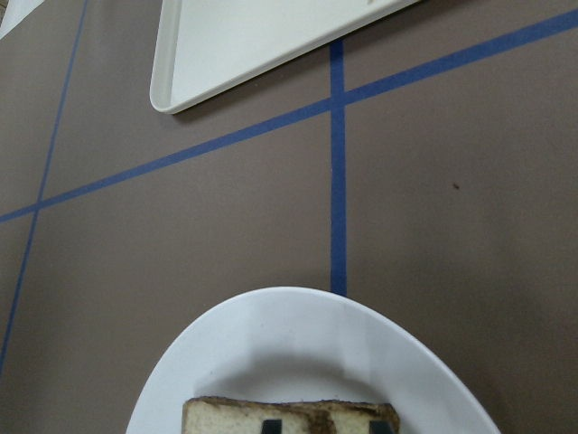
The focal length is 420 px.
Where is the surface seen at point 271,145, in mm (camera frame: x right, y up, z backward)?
(-13, 50, -298)

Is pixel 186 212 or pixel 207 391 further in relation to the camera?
pixel 186 212

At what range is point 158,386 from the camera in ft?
0.813

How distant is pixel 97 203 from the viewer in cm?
41.6

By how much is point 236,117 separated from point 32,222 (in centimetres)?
32.0

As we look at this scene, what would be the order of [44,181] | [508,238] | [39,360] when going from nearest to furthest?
[508,238], [39,360], [44,181]

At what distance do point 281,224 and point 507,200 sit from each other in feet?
0.435

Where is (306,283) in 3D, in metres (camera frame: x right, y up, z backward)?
(0.010, -0.040, -0.249)

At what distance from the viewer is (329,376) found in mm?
205

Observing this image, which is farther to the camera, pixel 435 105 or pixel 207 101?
pixel 207 101

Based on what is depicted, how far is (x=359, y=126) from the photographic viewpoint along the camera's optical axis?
25.8 cm

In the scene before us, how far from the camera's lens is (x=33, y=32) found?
696 mm

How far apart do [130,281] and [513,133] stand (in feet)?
0.977

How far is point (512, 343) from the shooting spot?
0.180 m

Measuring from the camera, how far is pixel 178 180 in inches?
13.76

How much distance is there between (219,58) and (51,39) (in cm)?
42.5

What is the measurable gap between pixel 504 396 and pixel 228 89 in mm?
285

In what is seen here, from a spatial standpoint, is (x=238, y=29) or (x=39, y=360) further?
(x=39, y=360)

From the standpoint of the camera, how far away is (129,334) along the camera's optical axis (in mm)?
330

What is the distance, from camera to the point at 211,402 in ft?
0.674

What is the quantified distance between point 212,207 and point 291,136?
81 millimetres

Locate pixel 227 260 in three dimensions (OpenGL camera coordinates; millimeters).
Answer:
(-44, -32, -291)

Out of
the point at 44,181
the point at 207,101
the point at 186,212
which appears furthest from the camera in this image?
the point at 44,181
